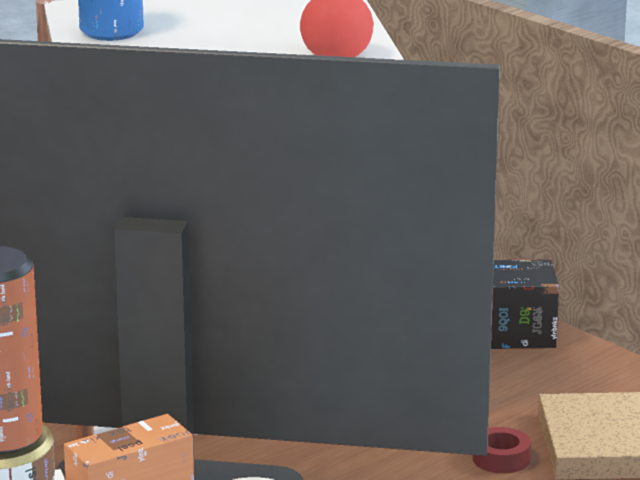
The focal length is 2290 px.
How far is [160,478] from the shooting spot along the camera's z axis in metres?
1.688

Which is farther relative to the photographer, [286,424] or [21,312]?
[286,424]

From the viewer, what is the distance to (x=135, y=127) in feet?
5.983

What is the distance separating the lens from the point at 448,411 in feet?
6.175

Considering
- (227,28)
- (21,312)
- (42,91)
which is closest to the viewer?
(21,312)

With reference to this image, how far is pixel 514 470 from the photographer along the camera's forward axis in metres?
2.036

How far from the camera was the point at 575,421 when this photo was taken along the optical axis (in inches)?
81.70

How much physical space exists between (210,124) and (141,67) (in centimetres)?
7.0

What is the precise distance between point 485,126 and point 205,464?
0.447 meters

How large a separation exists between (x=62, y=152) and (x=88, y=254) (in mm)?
90

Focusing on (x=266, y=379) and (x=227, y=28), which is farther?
(x=227, y=28)

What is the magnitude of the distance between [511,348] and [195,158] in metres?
0.550

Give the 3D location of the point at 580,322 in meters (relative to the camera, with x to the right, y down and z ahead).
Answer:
(0.300, 0.095, 2.635)

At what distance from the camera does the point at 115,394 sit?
1.925 m

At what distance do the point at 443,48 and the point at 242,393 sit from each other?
87.5 cm

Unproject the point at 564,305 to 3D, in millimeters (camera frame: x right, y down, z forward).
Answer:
(283, 76, 2647)

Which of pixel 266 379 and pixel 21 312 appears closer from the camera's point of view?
pixel 21 312

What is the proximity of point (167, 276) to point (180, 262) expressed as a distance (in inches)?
0.67

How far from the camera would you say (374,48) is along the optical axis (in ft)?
7.062

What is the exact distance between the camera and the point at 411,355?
6.124ft

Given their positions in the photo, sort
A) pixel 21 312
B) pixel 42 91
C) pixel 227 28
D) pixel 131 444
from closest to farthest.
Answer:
pixel 21 312 < pixel 131 444 < pixel 42 91 < pixel 227 28

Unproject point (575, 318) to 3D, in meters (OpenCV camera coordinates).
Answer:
(0.294, 0.090, 2.639)

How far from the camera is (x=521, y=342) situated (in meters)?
2.259
